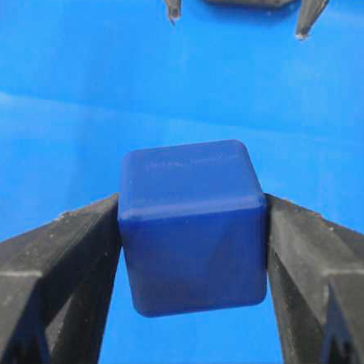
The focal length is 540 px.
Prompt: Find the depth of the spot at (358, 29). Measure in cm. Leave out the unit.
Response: 62.3

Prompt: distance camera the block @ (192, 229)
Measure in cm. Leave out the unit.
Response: 13.3

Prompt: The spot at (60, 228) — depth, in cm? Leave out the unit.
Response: 11.8

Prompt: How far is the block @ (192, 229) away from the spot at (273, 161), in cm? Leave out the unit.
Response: 39.4

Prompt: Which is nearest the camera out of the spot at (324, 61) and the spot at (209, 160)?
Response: spot at (209, 160)

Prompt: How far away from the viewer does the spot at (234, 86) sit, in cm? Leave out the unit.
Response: 57.0

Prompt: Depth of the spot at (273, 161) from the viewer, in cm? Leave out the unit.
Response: 51.6

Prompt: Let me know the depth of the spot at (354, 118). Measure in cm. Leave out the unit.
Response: 55.0

